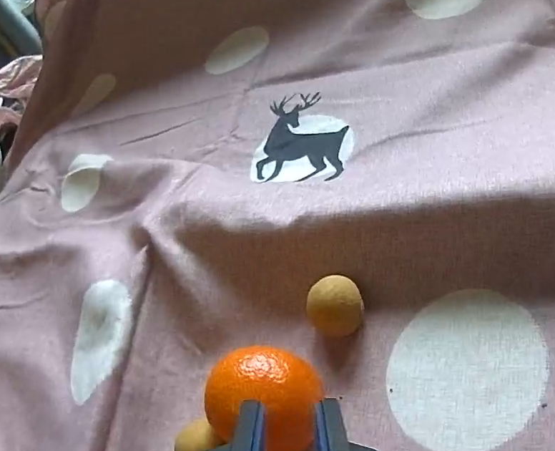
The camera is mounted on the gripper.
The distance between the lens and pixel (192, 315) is 8 in.
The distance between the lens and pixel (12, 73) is 22 in.
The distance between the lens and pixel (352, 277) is 8 in.
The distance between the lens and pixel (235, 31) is 16 in.
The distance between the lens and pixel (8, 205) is 16 in.
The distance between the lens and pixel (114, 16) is 18 in.
